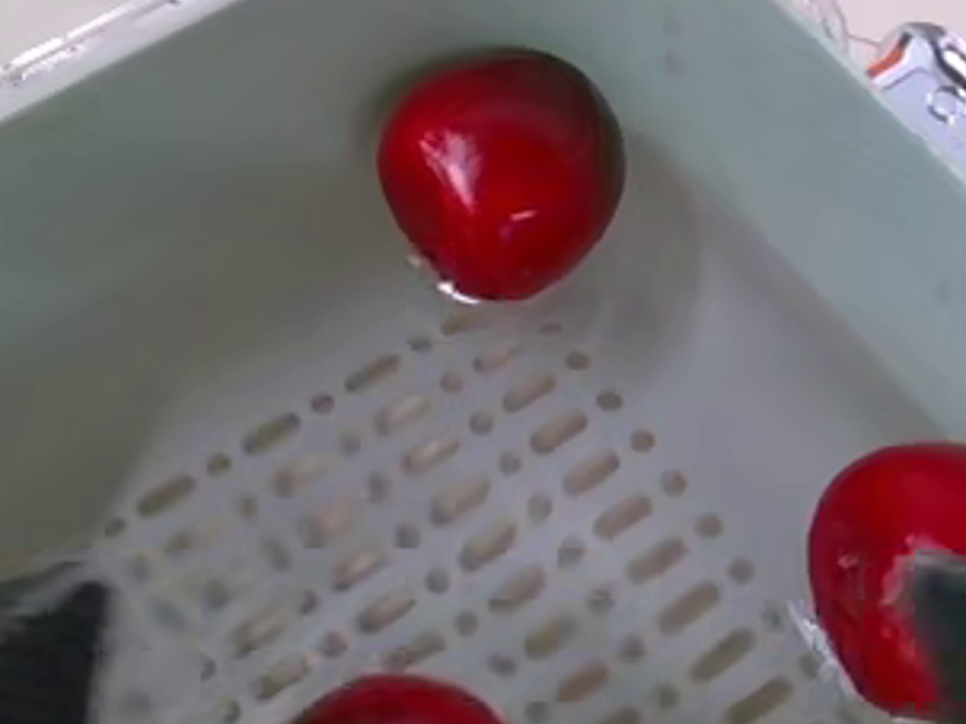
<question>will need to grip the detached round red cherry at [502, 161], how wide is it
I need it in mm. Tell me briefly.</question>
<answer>To grasp the detached round red cherry at [502, 161], the gripper must open about 30 millimeters.</answer>
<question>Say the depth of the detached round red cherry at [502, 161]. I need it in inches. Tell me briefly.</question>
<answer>Measured from the camera, the detached round red cherry at [502, 161] is 6.2 inches away.</answer>
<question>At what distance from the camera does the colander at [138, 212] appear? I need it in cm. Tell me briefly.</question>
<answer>The colander at [138, 212] has a depth from the camera of 16.0 centimeters.</answer>
